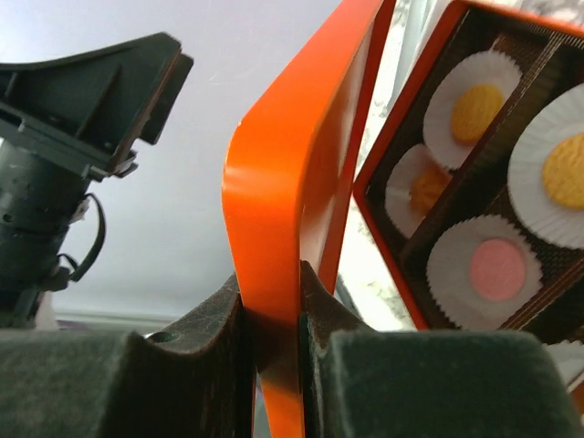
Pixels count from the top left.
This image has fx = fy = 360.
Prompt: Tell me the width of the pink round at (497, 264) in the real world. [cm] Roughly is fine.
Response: Around 4 centimeters

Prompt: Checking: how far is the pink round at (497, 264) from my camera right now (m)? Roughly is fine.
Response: Around 0.26 meters

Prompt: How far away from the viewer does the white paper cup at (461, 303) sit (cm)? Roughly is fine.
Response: Around 28 centimeters

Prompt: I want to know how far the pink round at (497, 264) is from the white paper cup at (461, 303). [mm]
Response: Around 43 millimeters

